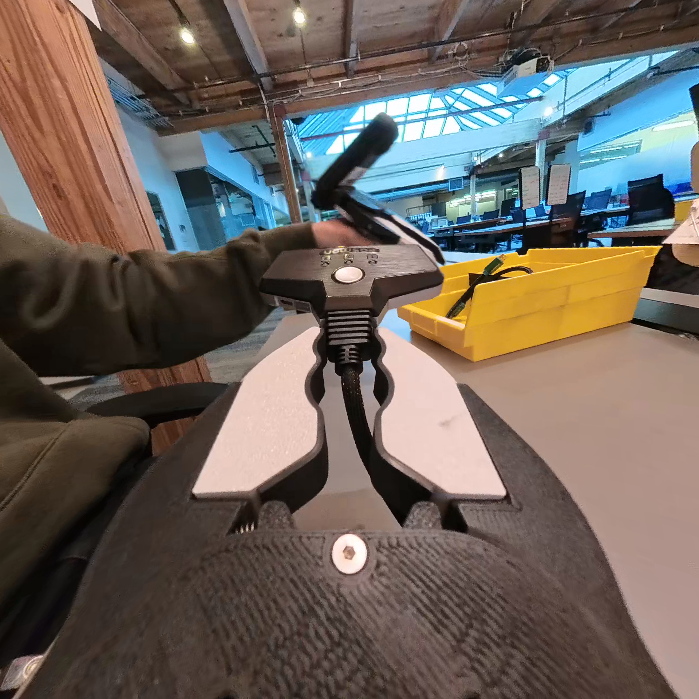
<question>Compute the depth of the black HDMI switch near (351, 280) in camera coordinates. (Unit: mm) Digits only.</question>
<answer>147</answer>
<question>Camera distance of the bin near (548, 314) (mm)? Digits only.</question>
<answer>377</answer>
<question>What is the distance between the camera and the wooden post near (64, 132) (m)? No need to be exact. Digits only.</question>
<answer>0.63</answer>
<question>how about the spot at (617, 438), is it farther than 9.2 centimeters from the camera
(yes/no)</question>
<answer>Yes</answer>
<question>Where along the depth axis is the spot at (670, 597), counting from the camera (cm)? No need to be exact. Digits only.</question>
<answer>13</answer>
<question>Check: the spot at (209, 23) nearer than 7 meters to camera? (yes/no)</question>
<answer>Yes</answer>
